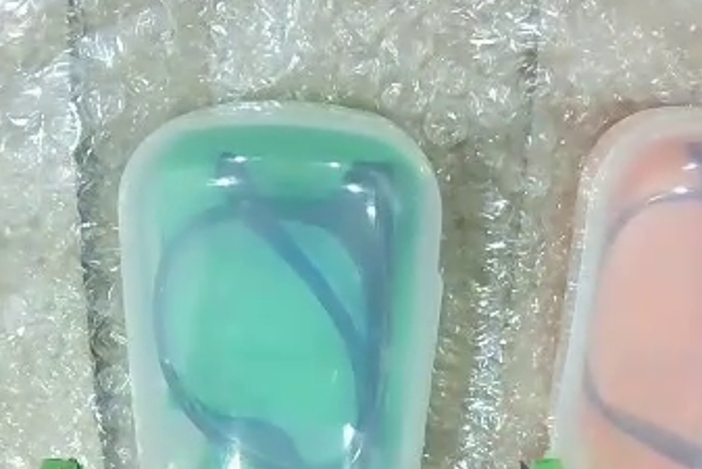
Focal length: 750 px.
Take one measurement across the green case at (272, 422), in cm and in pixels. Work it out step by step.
Actual span ≈ 6.7 cm
Edges: (134, 422), (425, 422)
Apparent span = 425 - 134 = 291 px
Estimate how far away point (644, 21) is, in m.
0.135
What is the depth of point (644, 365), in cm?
14.7
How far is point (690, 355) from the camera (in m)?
0.144
